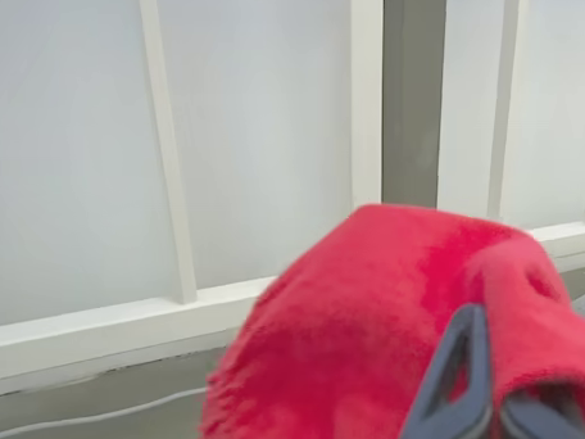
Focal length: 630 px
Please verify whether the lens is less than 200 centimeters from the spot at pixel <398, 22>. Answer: Yep.
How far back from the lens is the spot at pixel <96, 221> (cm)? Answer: 90.5 centimeters or so.
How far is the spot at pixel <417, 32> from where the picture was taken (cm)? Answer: Around 88.7 centimeters.
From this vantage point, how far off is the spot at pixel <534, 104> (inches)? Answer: Maybe 39.8 inches.
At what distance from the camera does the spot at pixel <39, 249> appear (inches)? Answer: I'd estimate 35.3 inches.
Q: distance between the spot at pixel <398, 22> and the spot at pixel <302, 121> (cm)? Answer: I get 19.4 centimeters.
